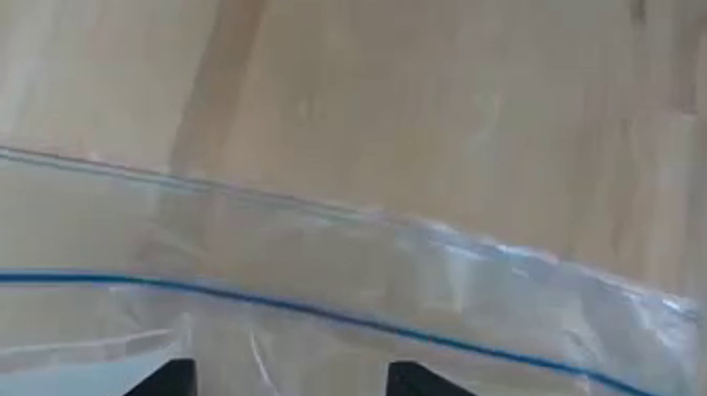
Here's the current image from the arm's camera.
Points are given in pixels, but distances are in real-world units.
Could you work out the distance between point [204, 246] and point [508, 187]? 0.063 meters
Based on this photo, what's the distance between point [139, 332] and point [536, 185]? 0.085 meters
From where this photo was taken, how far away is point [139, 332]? 0.126 meters
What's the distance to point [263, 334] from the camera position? 0.129 meters
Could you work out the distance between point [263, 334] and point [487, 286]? 0.045 meters
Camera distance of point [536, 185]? 0.147 meters
